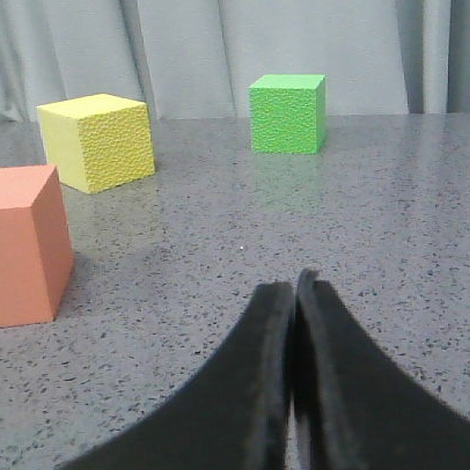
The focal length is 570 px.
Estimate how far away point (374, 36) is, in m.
0.61
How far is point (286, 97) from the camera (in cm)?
49.8
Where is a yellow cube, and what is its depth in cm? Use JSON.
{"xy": [97, 142], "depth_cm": 43.1}
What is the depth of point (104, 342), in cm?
26.4
